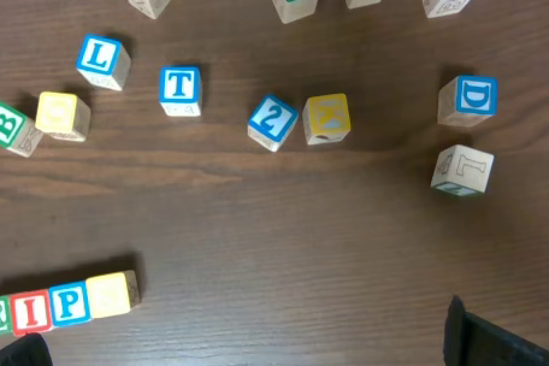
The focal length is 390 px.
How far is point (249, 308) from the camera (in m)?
0.321
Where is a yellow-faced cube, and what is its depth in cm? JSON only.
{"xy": [326, 110], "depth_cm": 30.2}
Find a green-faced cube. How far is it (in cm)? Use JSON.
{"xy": [7, 128], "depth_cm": 30.5}
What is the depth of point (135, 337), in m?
0.320
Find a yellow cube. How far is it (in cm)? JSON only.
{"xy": [112, 288], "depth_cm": 29.3}
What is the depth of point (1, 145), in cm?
30.4
